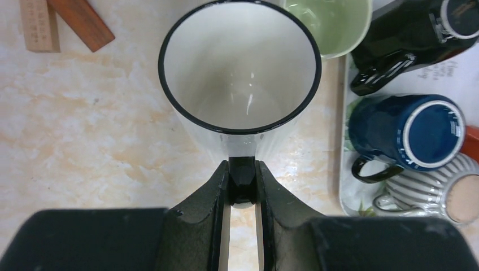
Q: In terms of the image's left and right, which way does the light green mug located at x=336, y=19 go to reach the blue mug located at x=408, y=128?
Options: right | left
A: right
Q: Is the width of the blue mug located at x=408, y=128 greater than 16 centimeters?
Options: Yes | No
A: No
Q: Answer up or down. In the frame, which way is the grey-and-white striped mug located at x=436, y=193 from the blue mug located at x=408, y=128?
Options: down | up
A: down
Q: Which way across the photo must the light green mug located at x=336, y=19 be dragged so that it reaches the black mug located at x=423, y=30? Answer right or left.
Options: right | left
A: right
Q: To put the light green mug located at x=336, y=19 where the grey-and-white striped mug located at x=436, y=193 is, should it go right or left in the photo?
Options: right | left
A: right
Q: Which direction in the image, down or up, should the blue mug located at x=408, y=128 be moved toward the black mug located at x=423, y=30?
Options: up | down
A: up
